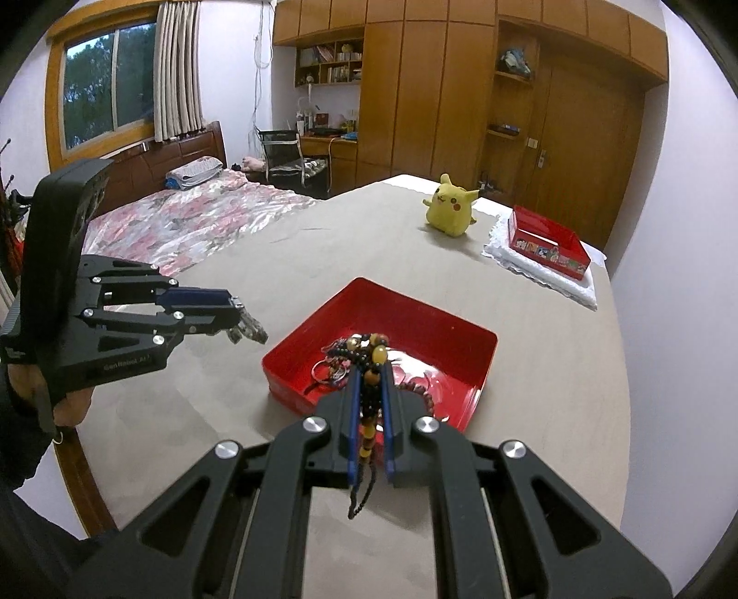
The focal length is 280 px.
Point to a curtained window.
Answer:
(111, 88)

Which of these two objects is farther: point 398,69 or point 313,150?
point 313,150

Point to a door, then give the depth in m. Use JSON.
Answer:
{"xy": [586, 152], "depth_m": 1.682}

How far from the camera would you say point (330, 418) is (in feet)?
0.280

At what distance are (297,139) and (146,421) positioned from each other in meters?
2.386

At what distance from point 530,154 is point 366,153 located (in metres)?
1.509

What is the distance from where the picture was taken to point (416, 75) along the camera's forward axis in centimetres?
166.7

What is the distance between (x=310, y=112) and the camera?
2.798 metres

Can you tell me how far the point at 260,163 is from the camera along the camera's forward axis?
2460 mm

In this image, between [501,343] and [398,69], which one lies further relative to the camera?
[398,69]

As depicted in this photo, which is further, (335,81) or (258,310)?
(335,81)

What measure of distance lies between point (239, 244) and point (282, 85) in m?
3.090

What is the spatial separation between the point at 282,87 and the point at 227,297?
139.53 inches

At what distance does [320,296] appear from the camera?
0.530 m

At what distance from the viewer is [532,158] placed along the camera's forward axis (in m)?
2.021

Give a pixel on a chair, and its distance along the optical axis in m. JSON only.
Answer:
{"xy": [284, 155], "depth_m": 2.341}

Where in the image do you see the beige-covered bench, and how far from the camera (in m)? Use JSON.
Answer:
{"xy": [554, 346], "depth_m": 0.469}

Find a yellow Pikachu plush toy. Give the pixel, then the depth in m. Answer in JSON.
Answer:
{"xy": [450, 205], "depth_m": 0.702}

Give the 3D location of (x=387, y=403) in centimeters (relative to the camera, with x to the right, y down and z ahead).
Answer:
(0.6, 3.5, 9.3)

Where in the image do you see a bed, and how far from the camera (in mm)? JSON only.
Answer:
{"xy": [203, 217], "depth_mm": 1573}

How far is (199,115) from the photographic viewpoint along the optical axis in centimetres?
183.1

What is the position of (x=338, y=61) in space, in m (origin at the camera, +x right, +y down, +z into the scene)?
(-0.347, -2.600, 2.205)

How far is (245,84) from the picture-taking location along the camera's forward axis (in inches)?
82.89
